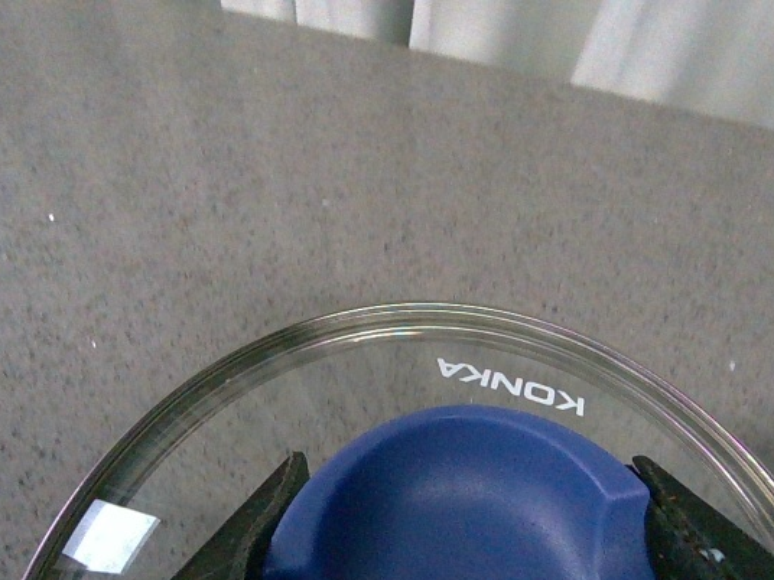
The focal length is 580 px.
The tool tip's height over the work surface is 112 mm.
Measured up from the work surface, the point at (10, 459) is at 0 mm.
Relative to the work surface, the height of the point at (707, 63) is 30 mm.
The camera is 205 mm above the work surface.
